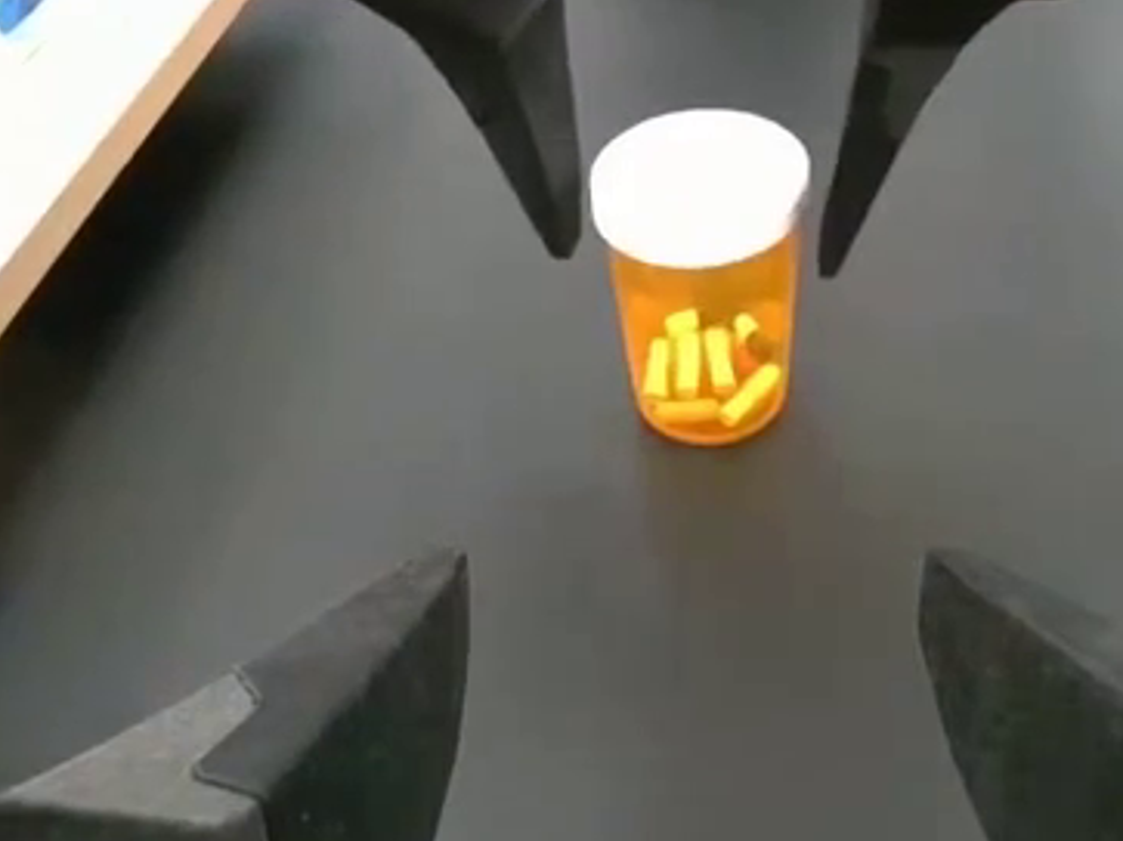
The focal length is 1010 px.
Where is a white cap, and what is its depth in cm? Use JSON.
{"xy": [703, 174], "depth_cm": 20.6}
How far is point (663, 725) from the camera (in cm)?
20.0
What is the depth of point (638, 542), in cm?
22.9
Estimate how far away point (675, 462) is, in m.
0.24
